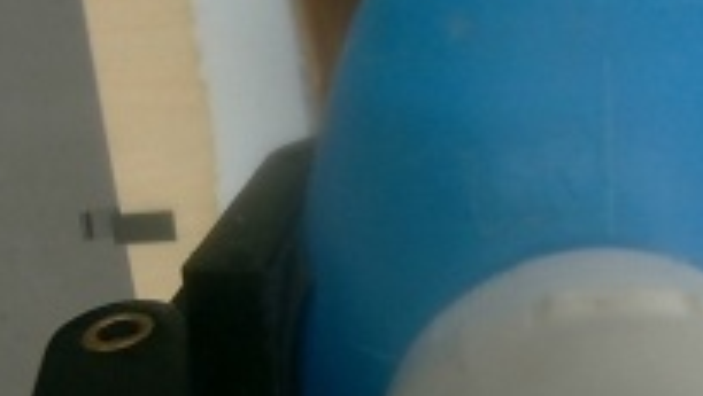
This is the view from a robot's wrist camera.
Which one is deeper in the image, the point at (184,125) or the point at (12,332)?
the point at (12,332)
Let me know the depth of the point at (456,173). A rough figure will do. Write numbers in words.
seven centimetres
Judging from the image, how far is the point at (29,56) from the point at (12,332)? A rough figure will do. Write numbers in words.
forty-six centimetres
